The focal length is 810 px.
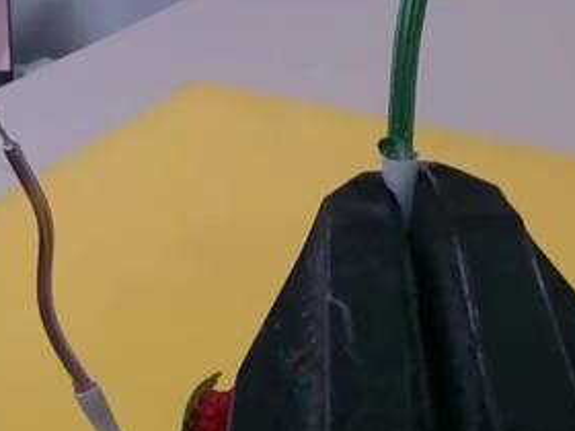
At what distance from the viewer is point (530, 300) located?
0.227 ft

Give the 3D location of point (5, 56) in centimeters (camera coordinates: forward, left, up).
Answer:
(110.3, 38.8, 21.9)

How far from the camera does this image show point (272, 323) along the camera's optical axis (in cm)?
7.4

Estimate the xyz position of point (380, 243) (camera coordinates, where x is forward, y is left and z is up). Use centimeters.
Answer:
(7.7, -0.9, -0.3)

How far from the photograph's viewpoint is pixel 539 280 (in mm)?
71

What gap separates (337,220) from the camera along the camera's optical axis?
81 mm

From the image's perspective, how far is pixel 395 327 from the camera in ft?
0.22

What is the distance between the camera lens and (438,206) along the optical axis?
0.08m

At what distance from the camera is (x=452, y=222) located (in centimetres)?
7.8

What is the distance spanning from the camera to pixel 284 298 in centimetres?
7.6

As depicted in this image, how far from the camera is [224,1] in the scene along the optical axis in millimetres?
815

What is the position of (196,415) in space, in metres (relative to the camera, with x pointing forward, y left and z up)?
(0.181, 0.020, -0.043)
